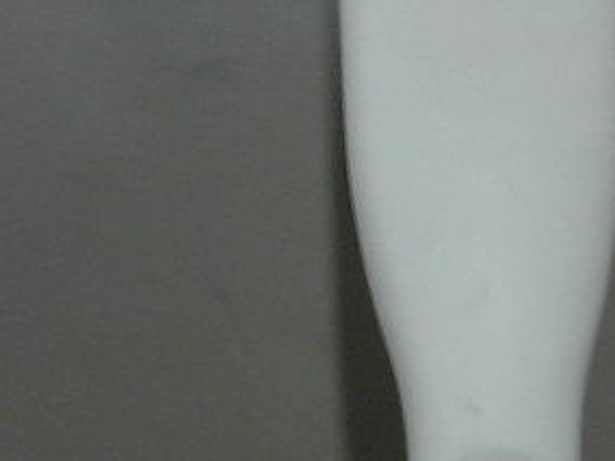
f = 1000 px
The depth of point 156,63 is 25 centimeters.
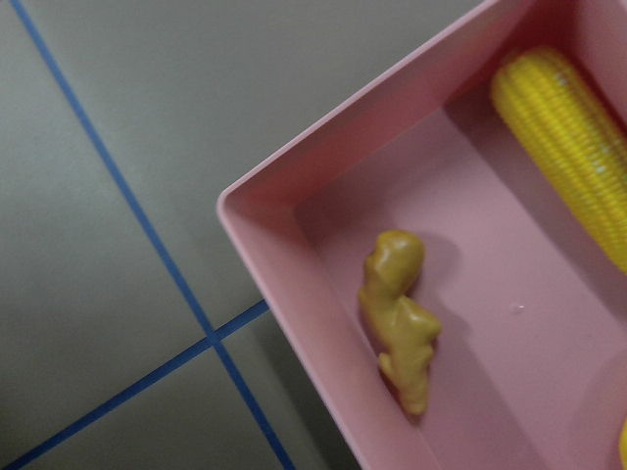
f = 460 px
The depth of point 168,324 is 42 centimeters.
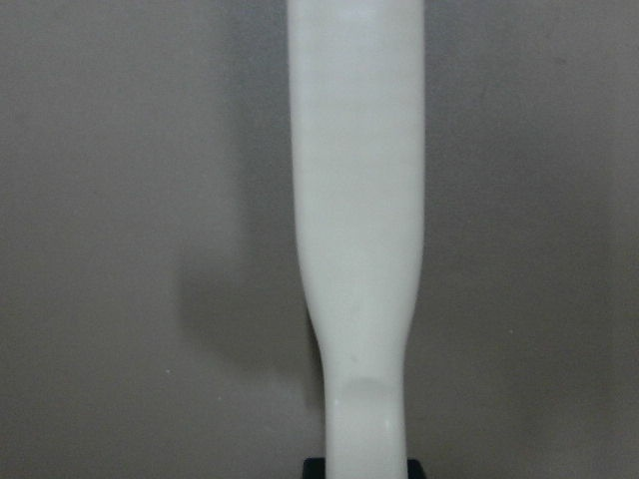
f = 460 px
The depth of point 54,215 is 20 centimeters.
